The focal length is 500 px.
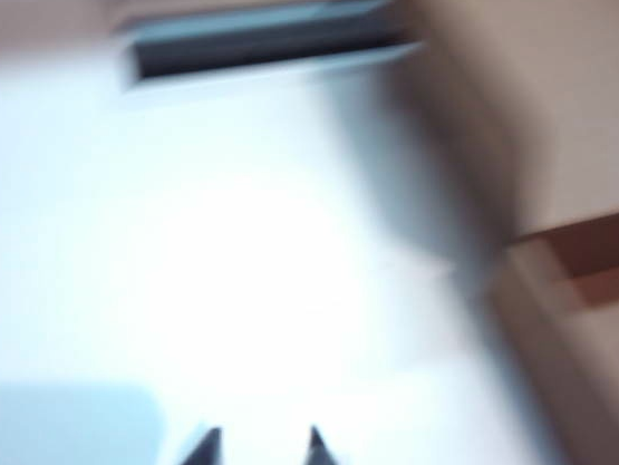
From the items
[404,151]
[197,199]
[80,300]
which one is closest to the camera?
[80,300]

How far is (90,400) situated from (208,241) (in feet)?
0.302

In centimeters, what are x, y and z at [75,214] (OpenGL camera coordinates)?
(-12.3, 0.9, -26.8)

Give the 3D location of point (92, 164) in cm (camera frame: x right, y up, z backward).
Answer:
(-12.1, 3.8, -28.6)

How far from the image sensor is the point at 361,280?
260mm

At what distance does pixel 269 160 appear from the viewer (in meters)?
0.297

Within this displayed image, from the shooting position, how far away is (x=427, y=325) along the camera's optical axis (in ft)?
0.821

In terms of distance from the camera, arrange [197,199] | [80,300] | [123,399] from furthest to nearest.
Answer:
[197,199], [80,300], [123,399]

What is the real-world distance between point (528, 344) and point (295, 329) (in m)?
0.104

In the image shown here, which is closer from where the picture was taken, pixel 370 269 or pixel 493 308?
pixel 493 308

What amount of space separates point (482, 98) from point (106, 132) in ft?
0.688

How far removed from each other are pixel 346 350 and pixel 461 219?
0.340ft

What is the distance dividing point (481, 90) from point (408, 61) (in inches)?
4.09

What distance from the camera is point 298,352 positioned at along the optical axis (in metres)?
0.238

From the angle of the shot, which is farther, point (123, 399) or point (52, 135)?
point (52, 135)

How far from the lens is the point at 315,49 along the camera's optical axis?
349 millimetres

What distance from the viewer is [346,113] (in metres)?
0.320

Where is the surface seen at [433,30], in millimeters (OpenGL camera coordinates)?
(69, 112, -284)

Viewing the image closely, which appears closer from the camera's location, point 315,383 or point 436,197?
point 315,383

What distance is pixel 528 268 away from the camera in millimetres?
204

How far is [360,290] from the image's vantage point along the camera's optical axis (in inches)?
10.13

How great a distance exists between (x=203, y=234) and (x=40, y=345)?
0.091 meters

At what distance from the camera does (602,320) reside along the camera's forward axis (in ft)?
0.845
